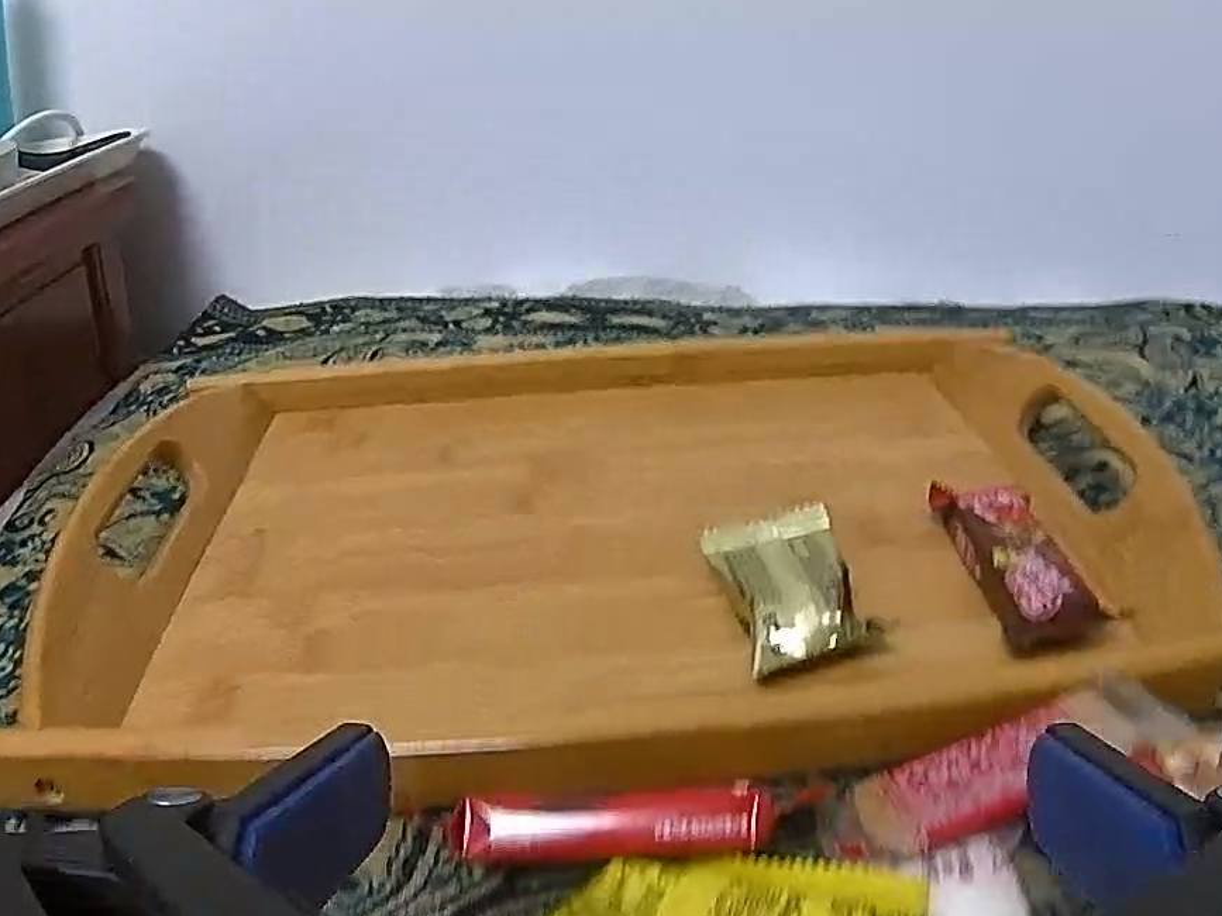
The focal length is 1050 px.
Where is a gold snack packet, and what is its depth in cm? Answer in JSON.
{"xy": [788, 585], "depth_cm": 29.9}
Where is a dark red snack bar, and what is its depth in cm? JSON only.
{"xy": [1021, 567], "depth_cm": 30.0}
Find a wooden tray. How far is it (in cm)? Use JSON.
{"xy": [468, 564], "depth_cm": 33.3}
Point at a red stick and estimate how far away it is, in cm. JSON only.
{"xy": [616, 825], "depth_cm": 21.2}
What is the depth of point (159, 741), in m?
0.226
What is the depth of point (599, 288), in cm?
68.0
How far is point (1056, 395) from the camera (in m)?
0.397
